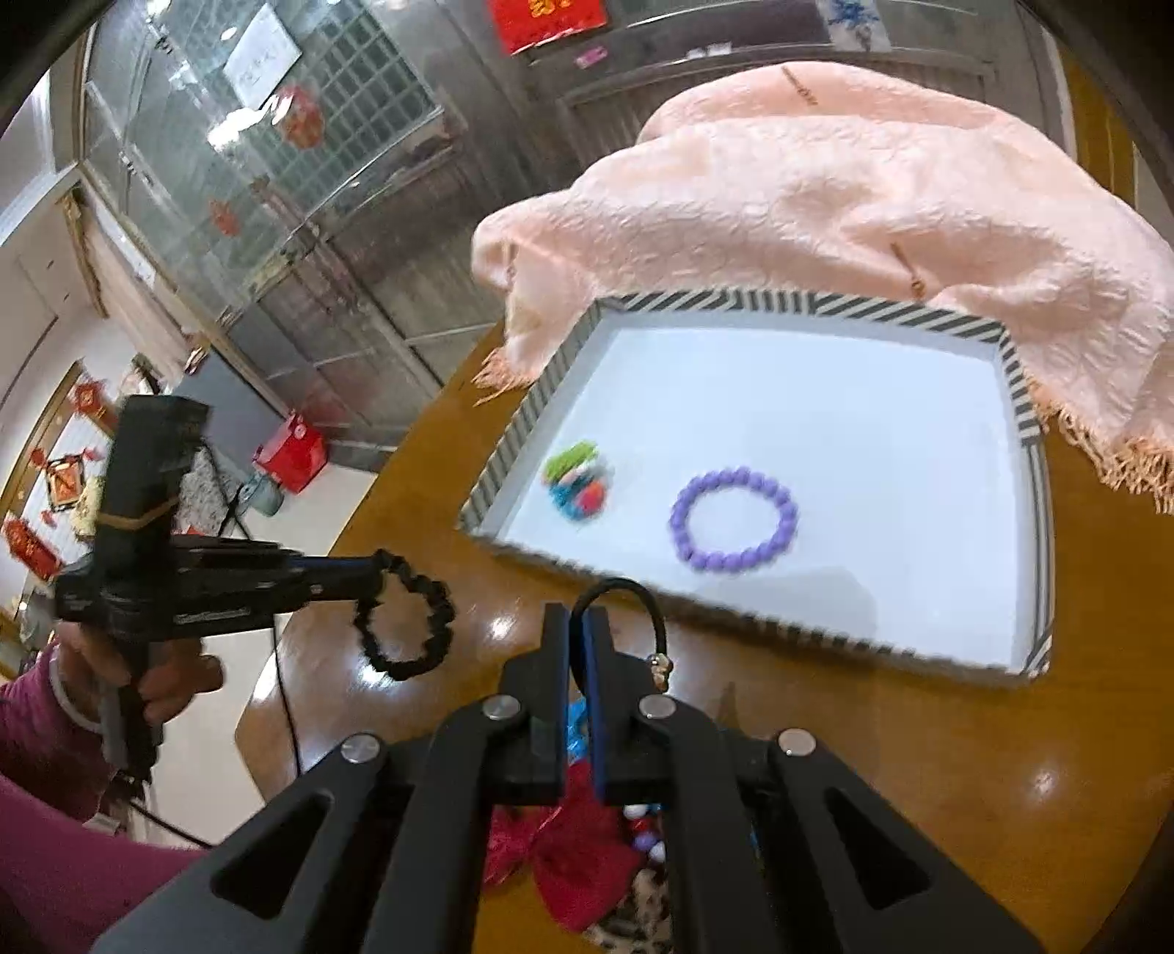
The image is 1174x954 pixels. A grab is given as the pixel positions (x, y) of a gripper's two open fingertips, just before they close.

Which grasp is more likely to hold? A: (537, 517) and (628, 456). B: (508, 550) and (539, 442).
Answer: A

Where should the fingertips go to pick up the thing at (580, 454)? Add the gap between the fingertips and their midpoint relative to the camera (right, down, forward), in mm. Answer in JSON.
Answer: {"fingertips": [[544, 515], [621, 458]], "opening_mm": 62, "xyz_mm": [9, -9, 286]}

